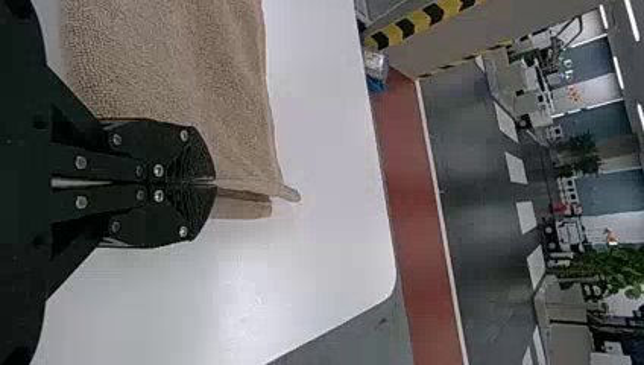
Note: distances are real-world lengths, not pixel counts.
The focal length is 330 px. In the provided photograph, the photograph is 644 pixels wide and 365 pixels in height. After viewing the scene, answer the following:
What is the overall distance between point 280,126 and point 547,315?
662.1 cm

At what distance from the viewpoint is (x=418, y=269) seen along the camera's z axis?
7.700ft

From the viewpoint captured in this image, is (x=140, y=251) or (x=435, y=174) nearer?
(x=140, y=251)

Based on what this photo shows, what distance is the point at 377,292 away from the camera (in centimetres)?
39.9

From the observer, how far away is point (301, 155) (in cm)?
34.2

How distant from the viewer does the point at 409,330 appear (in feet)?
6.784

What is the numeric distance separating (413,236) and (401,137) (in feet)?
2.490

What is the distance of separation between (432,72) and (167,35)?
2.807m

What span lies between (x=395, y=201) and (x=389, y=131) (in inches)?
20.63

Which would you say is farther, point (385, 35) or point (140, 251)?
point (385, 35)

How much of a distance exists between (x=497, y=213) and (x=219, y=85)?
4.936 m

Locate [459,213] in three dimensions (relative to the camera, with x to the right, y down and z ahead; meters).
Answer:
(1.326, 0.326, 3.294)

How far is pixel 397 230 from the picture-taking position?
2203mm

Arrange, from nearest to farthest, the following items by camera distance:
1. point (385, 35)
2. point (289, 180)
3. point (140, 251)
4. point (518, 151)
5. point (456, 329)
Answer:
1. point (140, 251)
2. point (289, 180)
3. point (385, 35)
4. point (456, 329)
5. point (518, 151)

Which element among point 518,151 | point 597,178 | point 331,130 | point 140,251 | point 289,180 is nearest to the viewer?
point 140,251

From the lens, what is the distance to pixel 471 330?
2.949 m

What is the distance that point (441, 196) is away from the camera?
2.984m

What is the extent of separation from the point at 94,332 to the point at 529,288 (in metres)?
6.246

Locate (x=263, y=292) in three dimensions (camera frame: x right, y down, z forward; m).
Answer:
(-0.053, 0.093, 0.274)

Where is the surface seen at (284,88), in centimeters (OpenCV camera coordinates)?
(-4.4, -9.6, 34.3)

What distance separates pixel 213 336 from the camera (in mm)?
235

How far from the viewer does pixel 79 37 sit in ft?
0.652

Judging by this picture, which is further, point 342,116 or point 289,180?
point 342,116
